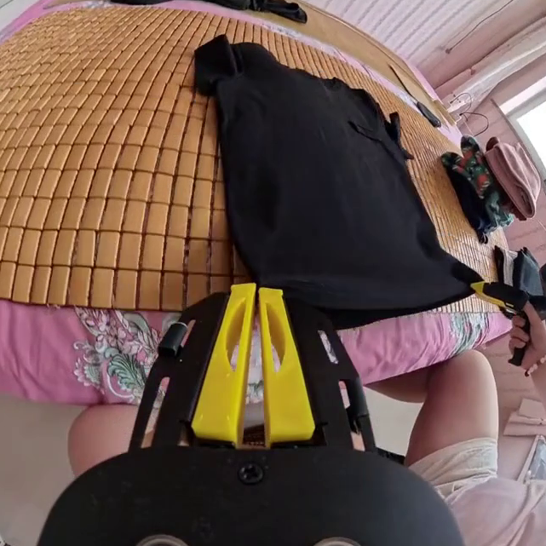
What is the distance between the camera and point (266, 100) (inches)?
19.5 in
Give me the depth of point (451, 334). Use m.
0.634 m
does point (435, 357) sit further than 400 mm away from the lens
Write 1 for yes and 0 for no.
1
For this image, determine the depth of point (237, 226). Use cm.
39.2 cm
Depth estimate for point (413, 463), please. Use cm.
43.9 cm
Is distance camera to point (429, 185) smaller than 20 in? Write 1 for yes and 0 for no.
0
